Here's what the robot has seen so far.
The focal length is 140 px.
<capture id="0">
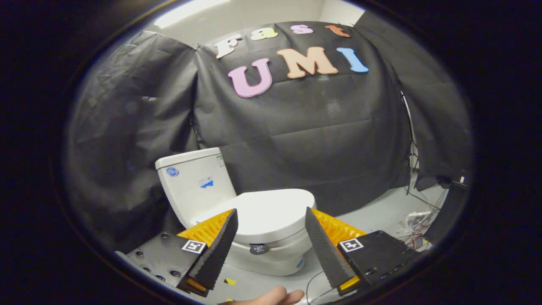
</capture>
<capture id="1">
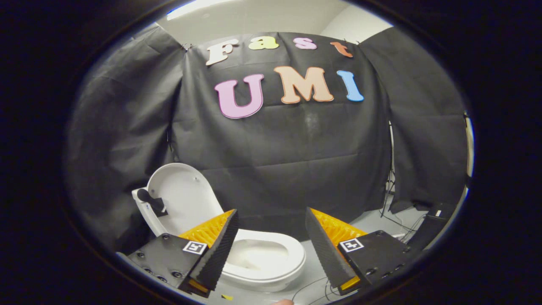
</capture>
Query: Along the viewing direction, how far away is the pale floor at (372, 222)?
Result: About 77.5 cm.
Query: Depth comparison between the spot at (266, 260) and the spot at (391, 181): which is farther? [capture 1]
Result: The spot at (391, 181).
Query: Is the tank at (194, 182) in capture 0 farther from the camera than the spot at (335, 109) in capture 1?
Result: No.
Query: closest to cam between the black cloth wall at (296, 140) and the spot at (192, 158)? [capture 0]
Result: The spot at (192, 158).
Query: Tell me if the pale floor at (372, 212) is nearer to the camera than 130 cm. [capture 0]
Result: Yes.
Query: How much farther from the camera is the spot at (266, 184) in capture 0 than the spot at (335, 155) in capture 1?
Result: 12.2 cm.
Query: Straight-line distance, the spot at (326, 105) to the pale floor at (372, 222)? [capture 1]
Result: About 105.7 cm.
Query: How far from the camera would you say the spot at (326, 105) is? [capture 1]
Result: About 72.7 cm.
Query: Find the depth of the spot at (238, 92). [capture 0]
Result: About 79.9 cm.
